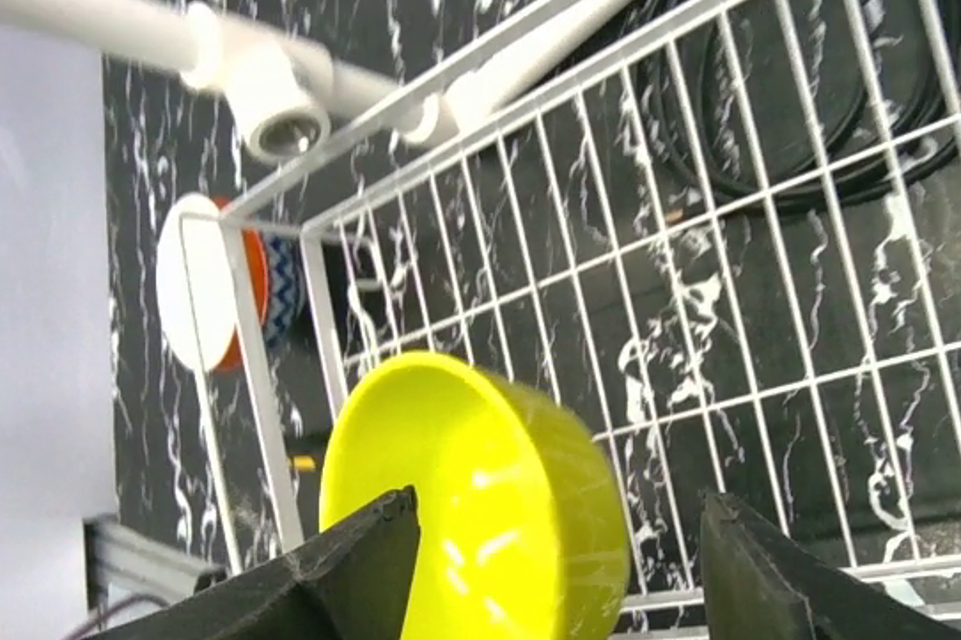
1. The gripper must shift which way to line up with the yellow bowl seen at x=449, y=429, left or right?
A: right B: left
B
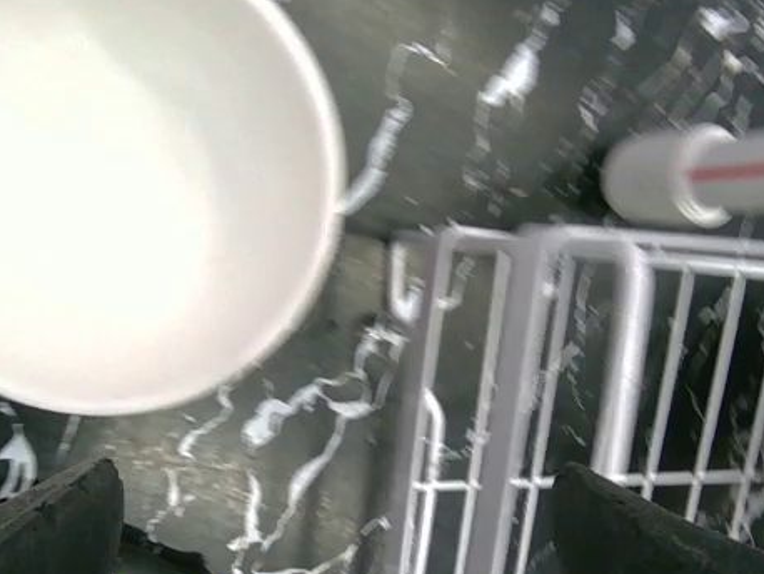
2. The gripper must shift which way to line up with the round white ceramic bowl seen at x=80, y=146, left or right?
A: right B: left
B
